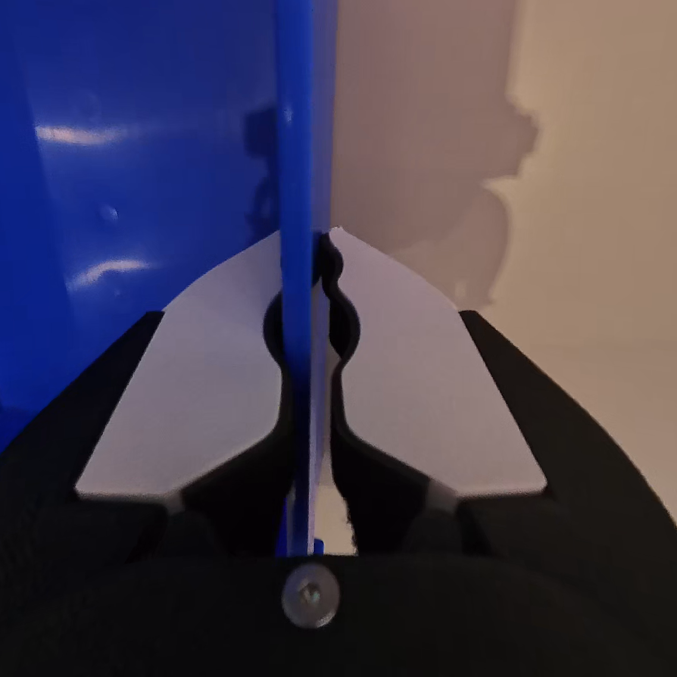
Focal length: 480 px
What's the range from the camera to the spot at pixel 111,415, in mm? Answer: 76
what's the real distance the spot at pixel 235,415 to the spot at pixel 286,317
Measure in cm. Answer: 2.4
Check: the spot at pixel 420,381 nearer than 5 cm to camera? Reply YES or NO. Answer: NO
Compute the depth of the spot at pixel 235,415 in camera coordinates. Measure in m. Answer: 0.077
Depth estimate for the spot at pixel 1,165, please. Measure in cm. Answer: 18.1
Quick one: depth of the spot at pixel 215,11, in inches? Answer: 5.4
